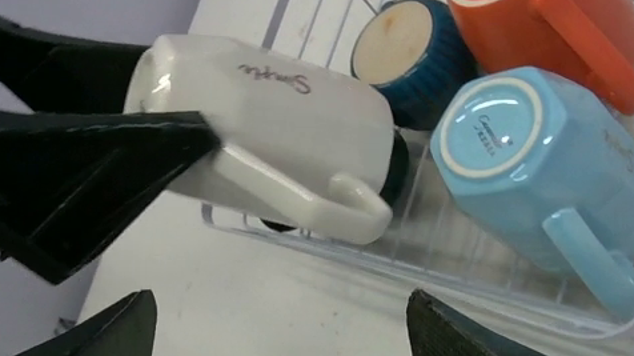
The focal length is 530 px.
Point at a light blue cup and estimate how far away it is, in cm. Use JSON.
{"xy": [534, 158], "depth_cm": 20.5}
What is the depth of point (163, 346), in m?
0.602
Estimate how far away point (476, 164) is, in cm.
22.1
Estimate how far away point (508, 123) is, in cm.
21.6
